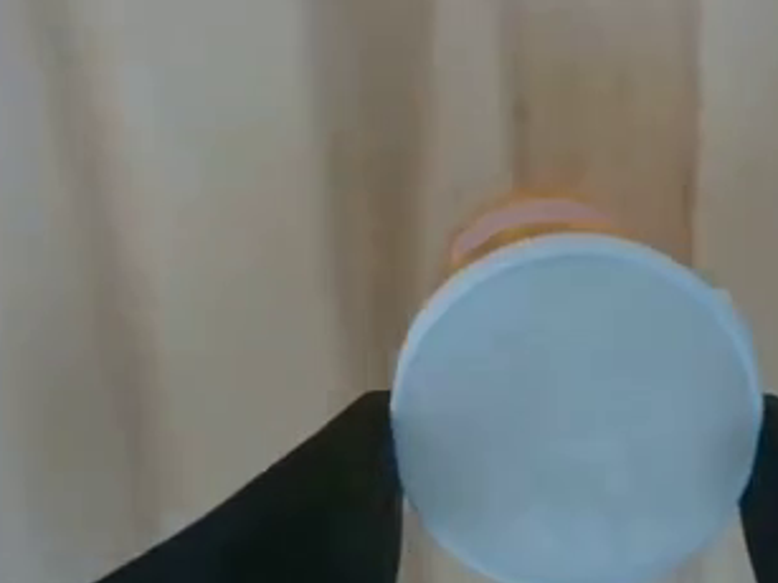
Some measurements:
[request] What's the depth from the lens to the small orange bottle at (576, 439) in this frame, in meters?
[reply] About 0.096 meters.
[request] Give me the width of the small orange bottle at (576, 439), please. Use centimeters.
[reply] About 4.4 centimeters.
